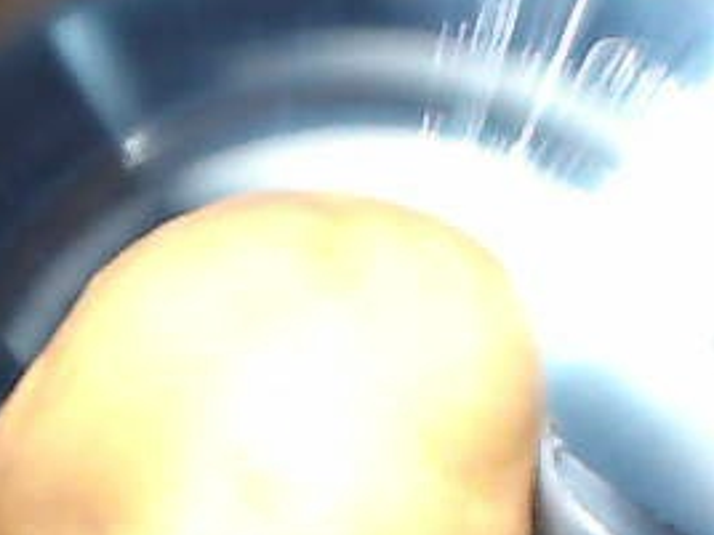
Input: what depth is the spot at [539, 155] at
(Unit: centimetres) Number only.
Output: 19.7
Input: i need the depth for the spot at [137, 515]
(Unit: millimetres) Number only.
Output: 102
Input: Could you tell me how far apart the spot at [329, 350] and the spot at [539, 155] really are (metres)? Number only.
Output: 0.096
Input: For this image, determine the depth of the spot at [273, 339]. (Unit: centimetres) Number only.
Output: 11.0
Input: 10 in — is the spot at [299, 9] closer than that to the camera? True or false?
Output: true
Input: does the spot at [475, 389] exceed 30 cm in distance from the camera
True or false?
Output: false
